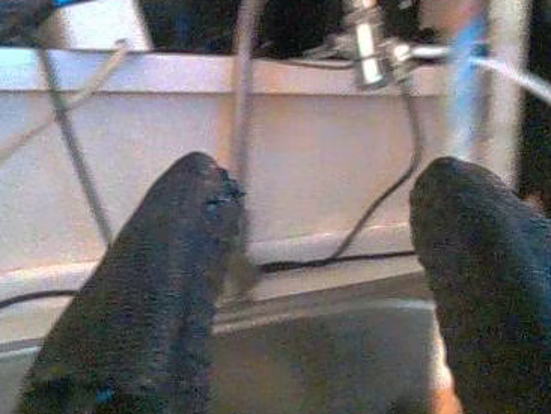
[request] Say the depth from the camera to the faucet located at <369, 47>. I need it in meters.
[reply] 0.402 meters
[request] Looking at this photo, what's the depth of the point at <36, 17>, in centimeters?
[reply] 50.9 centimeters
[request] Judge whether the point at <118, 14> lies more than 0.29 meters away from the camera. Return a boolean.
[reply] true
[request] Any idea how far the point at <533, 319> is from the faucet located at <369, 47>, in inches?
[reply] 14.1 inches
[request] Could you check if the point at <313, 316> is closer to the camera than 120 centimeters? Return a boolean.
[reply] true
